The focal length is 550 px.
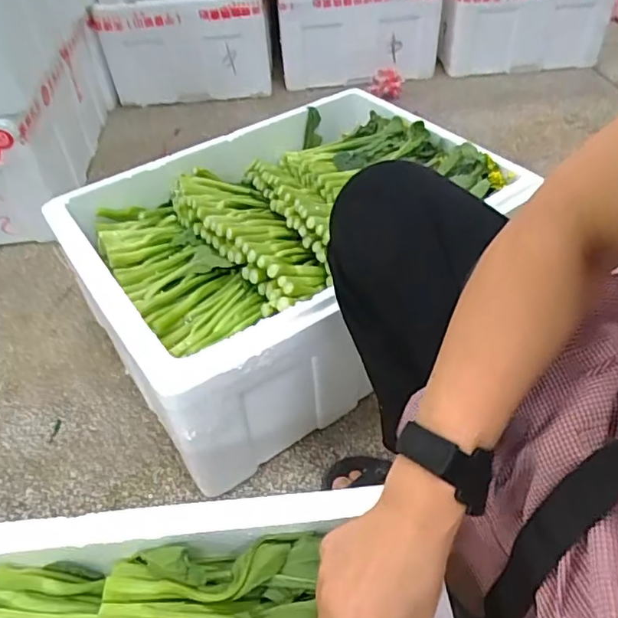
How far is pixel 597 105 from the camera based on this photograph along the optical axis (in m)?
1.396

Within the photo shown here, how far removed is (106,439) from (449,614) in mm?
545

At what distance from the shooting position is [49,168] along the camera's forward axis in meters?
1.053

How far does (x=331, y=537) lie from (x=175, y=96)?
144.8 centimetres

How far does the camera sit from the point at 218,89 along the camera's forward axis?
1527 millimetres

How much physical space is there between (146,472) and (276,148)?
576 mm

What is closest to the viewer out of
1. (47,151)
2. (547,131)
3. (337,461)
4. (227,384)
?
(227,384)

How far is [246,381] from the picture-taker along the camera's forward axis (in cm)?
57.7

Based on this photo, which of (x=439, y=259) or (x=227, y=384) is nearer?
(x=227, y=384)

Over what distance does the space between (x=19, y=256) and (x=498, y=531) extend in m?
1.010

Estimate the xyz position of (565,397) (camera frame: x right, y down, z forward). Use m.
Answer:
(0.170, 0.059, 0.359)

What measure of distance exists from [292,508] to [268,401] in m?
0.211

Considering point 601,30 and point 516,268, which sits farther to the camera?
point 601,30

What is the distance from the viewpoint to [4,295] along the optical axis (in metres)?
0.995

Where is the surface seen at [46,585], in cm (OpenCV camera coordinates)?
(-20.6, 21.7, 43.1)

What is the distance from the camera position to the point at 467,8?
1362 mm

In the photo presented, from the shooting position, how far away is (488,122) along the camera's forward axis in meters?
1.289

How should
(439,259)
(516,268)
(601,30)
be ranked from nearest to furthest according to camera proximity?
(516,268) < (439,259) < (601,30)

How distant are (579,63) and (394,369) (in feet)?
4.745

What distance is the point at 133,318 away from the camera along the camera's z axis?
0.595 m

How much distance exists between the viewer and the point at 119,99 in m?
1.546

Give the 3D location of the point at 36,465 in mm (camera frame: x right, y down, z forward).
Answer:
(-366, 210, 738)

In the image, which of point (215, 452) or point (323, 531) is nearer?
point (323, 531)
